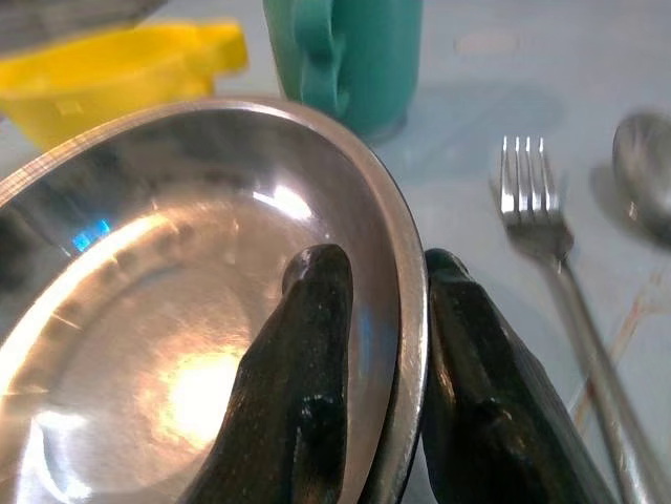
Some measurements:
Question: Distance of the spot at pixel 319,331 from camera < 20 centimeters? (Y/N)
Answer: Y

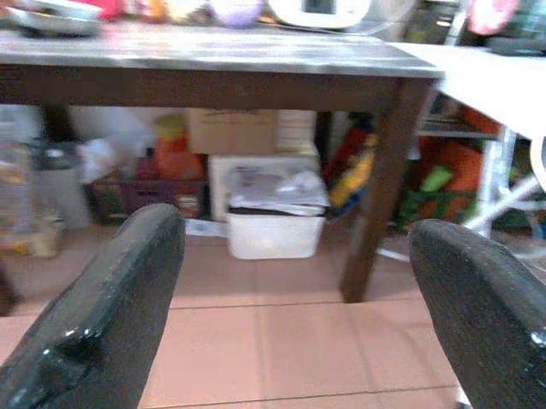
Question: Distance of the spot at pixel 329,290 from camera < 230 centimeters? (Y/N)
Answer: Y

